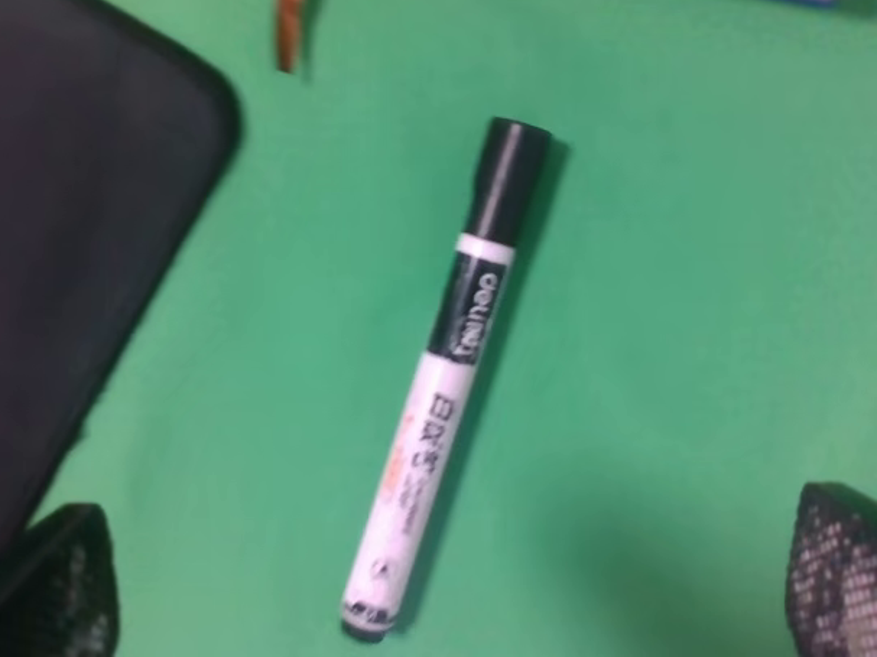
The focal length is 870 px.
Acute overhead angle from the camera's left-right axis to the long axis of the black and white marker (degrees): 73 deg
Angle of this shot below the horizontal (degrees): 84 deg
